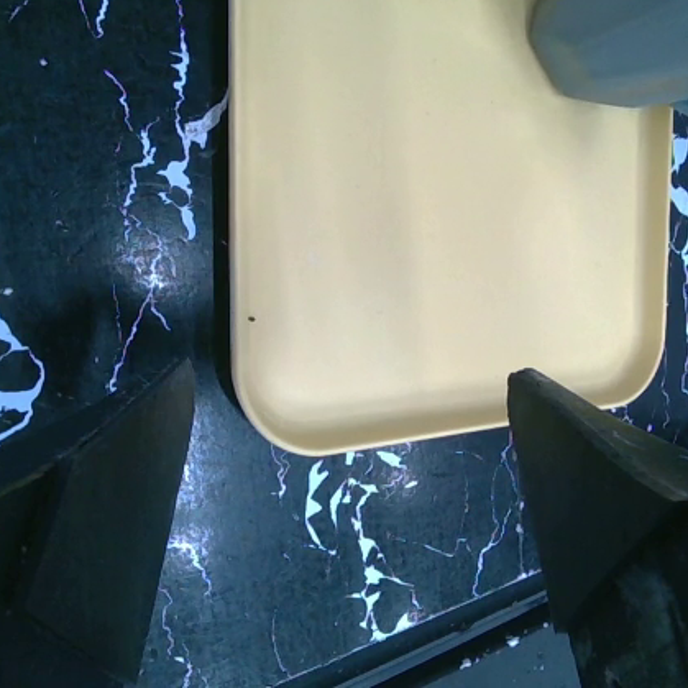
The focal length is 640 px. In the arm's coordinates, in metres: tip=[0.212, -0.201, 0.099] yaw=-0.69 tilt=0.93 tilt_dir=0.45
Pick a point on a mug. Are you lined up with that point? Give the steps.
Mug: pixel (685, 2)
Spot straight below the gripper: (241, 345)
Offset right in the picture: about 0.128 m
Offset up in the picture: about 0.116 m
Picture right, in the arm's axes = (cos(yaw), sin(yaw)) = (cos(-0.69), sin(-0.69)) = (0.771, -0.637)
Picture up, in the arm's axes = (-sin(yaw), cos(yaw)) = (0.637, 0.771)
Move = offset right * picture right + offset up * picture up = 0.128 * (0.771, -0.637) + 0.116 * (0.637, 0.771) = (0.173, 0.008) m
New position = tip + move = (0.212, -0.201) + (0.173, 0.008) = (0.385, -0.193) m
Distance to move = sqrt(0.173^2 + 0.008^2) = 0.173 m
Lined up (within 0.02 m)? 0.173 >= 0.02, so no
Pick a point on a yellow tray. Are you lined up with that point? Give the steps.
Yellow tray: pixel (449, 227)
Spot straight below the gripper: (241, 345)
Offset right in the picture: about 0.091 m
Offset up in the picture: about 0.044 m
Picture right, in the arm's axes = (cos(yaw), sin(yaw)) = (cos(-0.69), sin(-0.69)) = (0.771, -0.637)
Picture up, in the arm's axes = (-sin(yaw), cos(yaw)) = (0.637, 0.771)
Move = offset right * picture right + offset up * picture up = 0.091 * (0.771, -0.637) + 0.044 * (0.637, 0.771) = (0.098, -0.024) m
New position = tip + move = (0.212, -0.201) + (0.098, -0.024) = (0.310, -0.225) m
Distance to move = sqrt(0.098^2 + (-0.024)^2) = 0.101 m
Lined up (within 0.02 m)? 0.101 >= 0.02, so no
